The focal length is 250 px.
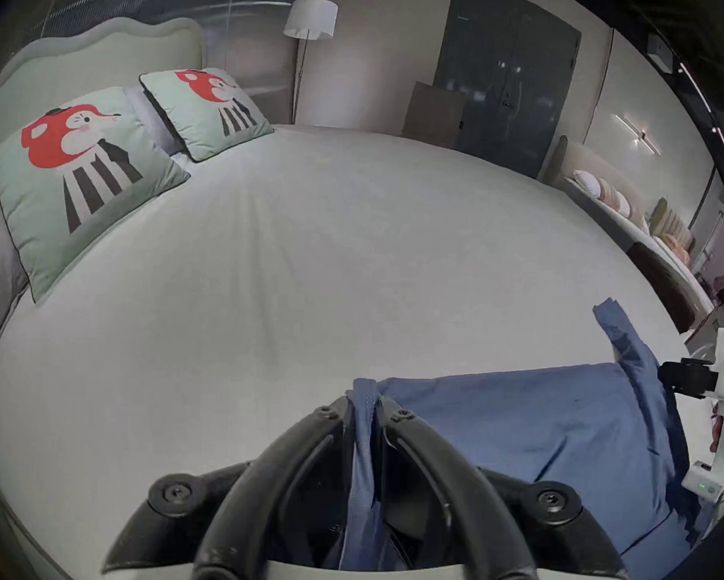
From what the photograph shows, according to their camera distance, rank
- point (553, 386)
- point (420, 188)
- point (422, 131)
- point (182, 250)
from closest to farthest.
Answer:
point (553, 386)
point (182, 250)
point (420, 188)
point (422, 131)

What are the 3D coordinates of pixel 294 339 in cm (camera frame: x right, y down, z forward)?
(-5.8, 4.2, 20.4)

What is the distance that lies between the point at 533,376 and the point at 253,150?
2.648 feet

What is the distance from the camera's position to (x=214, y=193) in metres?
0.389

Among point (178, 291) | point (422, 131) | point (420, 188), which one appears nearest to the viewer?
point (178, 291)

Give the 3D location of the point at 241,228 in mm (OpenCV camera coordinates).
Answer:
(-166, -85, 312)

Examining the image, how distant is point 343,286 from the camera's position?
25.6cm

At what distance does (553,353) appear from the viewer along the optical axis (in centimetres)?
22.1

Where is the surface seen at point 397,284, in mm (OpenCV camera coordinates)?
(39, -6, 267)

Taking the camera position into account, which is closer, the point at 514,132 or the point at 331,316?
the point at 331,316

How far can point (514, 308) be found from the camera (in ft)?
0.869

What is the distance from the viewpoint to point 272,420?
0.153 m

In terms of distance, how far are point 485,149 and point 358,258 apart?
276.3 centimetres

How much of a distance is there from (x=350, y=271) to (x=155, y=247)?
28.0 cm

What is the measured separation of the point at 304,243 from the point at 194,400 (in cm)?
21.4

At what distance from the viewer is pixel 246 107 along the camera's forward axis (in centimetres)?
66.0

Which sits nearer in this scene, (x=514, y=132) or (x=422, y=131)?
(x=422, y=131)

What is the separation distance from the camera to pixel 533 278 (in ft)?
1.047

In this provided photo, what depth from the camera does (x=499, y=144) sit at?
211.5cm

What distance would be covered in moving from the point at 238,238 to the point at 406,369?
0.847 feet

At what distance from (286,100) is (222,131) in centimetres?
178.4

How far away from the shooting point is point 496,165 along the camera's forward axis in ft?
3.095
